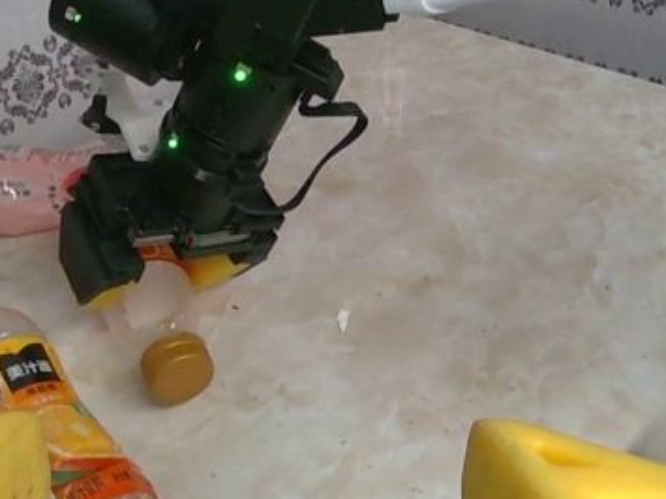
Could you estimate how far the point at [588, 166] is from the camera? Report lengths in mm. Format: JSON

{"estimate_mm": 630}

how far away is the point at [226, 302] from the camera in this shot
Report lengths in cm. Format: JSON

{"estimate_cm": 50.2}

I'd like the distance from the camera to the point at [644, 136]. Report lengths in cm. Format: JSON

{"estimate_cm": 66.6}

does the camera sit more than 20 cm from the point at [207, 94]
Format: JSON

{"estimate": true}

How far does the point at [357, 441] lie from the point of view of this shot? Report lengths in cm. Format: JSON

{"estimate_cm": 41.9}

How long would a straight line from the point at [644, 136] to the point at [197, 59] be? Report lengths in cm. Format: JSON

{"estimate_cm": 46.4}

